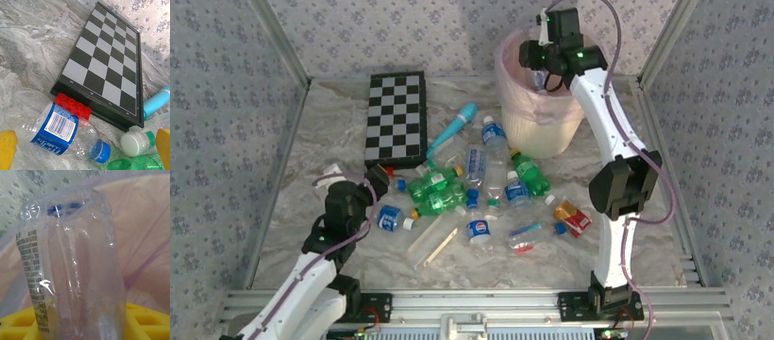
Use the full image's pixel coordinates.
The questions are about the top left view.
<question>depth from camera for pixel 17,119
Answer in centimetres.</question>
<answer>15.0</answer>
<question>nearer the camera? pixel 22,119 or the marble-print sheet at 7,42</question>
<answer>pixel 22,119</answer>
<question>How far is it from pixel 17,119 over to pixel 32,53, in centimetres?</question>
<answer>15.3</answer>
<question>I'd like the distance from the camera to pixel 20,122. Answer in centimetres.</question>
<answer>15.1</answer>
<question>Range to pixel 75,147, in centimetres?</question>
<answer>16.8</answer>
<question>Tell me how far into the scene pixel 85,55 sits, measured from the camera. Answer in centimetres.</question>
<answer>27.6</answer>
